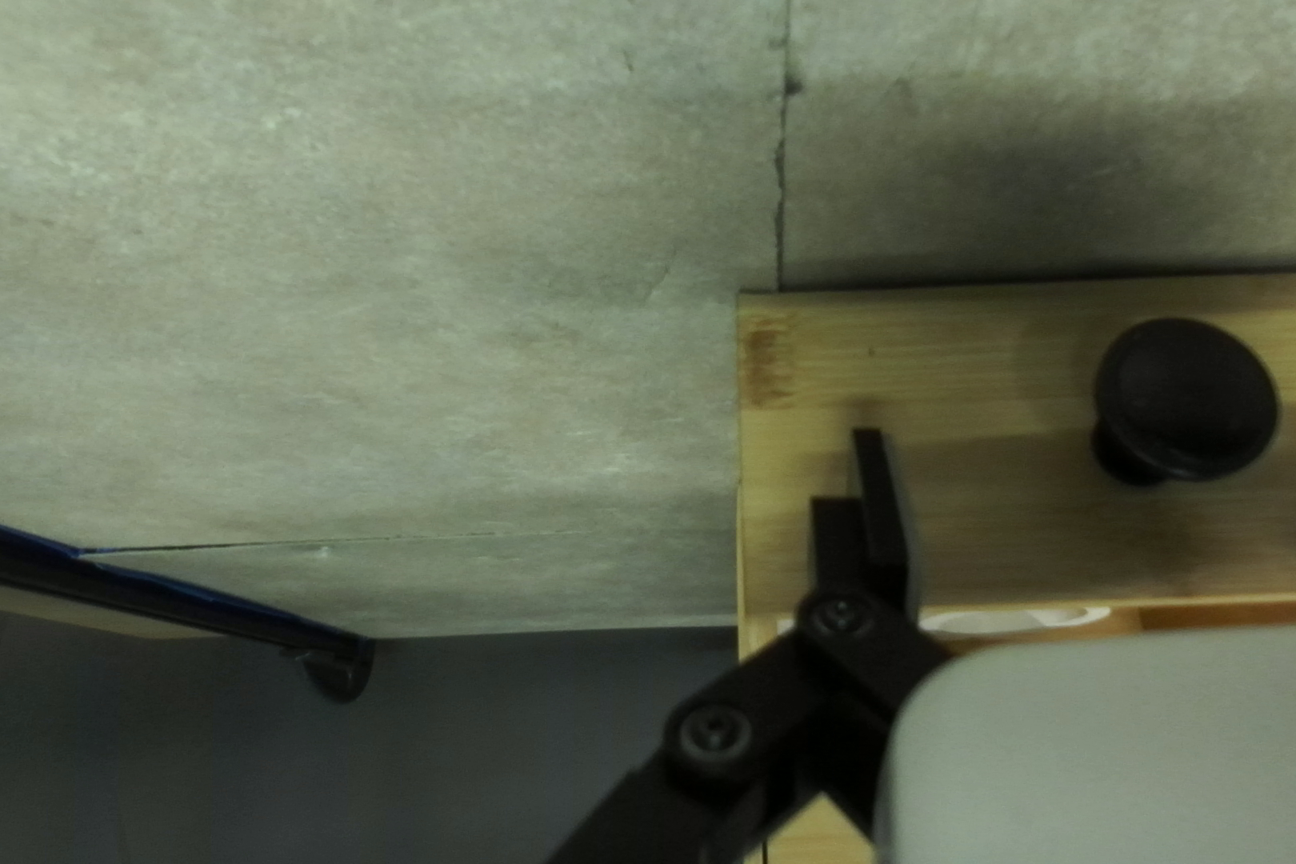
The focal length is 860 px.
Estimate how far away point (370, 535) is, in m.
0.38
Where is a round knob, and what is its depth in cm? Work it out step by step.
Pixel: (1187, 402)
Endpoints: (1094, 401), (1279, 401)
Span in the image = 1279 - 1094 = 185 px
True span ≈ 3.2 cm
Depth = focal length × true span / span in the image = 860 × 3.2 / 185 = 14.9 cm
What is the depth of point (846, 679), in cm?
10.0
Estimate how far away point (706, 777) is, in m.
0.09
